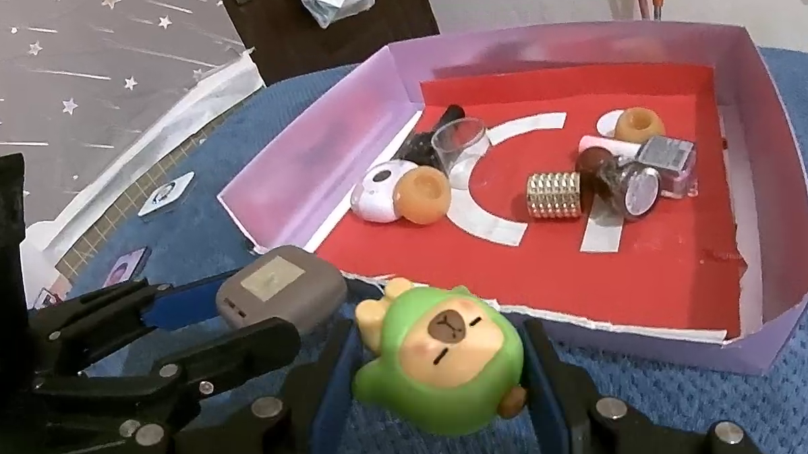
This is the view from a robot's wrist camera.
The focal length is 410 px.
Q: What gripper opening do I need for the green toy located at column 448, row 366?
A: Roughly 0.037 meters.
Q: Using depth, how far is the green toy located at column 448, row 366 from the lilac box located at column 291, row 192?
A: About 0.242 meters apart.
